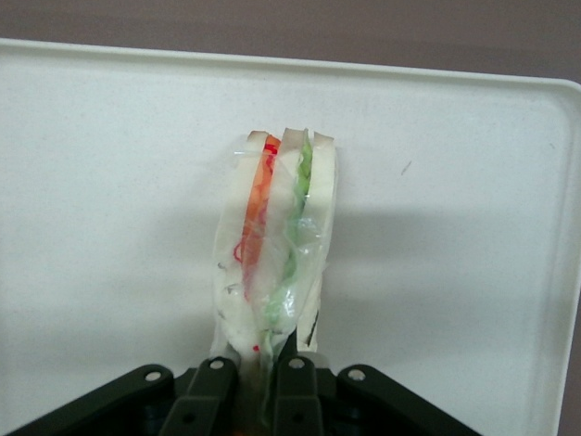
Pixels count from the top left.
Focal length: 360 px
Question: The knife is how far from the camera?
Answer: I can't answer that: there isn't a knife in the photo.

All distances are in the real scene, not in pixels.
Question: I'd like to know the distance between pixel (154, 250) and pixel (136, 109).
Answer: Around 8.2 centimetres, point to point.

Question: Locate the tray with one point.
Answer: (107, 179)

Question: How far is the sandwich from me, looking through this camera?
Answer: 13.5 centimetres, roughly.

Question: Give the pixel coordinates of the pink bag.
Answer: I don't see the pink bag anywhere in the frame.

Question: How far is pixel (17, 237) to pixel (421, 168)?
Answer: It comes to 24.4 centimetres.

